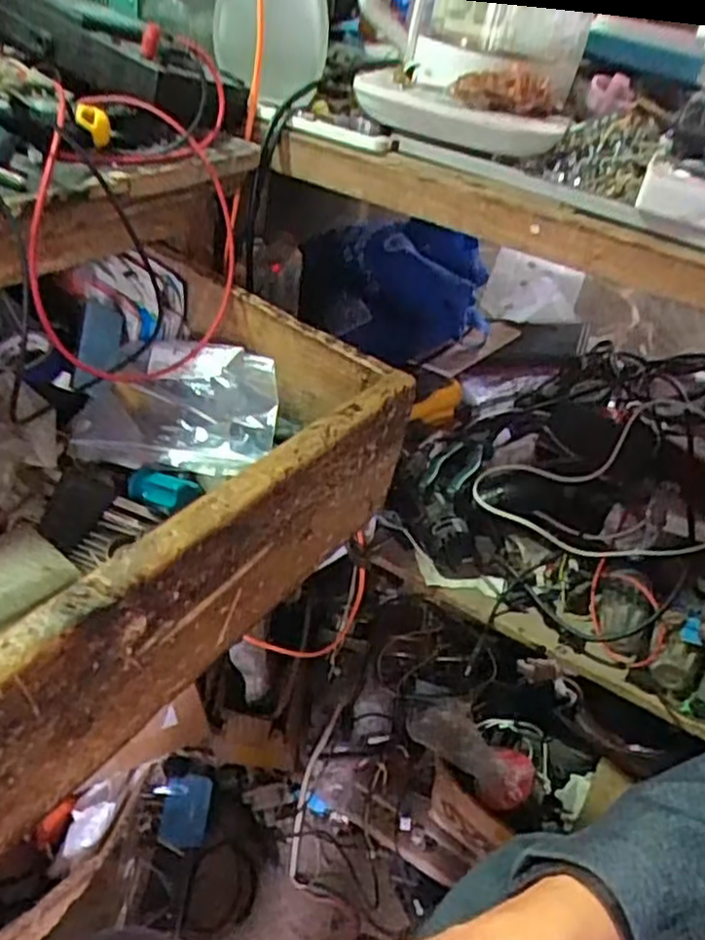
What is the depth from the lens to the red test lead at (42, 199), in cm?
50.7
